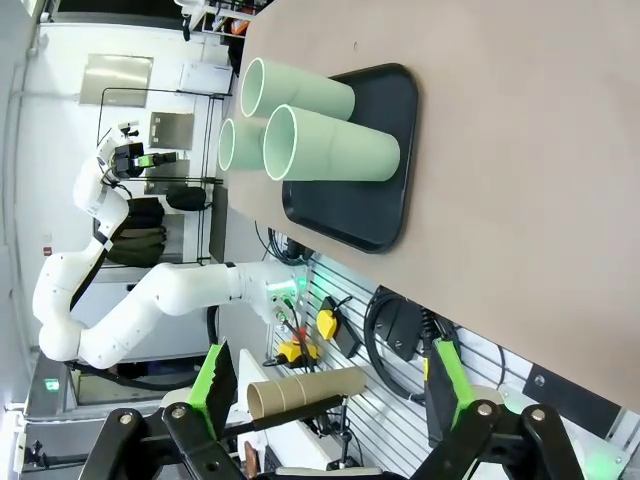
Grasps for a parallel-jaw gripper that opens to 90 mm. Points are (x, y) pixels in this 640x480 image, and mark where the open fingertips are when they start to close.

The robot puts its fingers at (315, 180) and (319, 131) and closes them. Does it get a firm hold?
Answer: No

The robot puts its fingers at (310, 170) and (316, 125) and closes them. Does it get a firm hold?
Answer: No

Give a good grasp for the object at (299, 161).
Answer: [[306, 186], [321, 108]]

